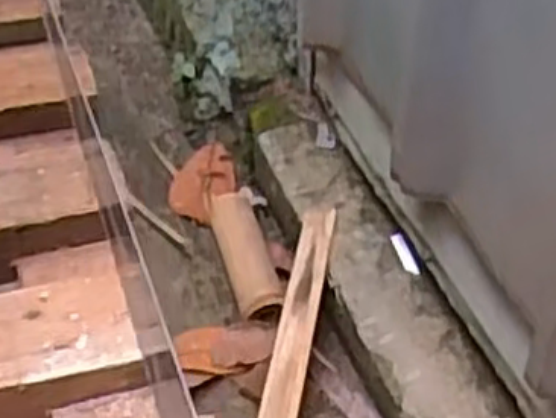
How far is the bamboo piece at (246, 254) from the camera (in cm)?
113.4
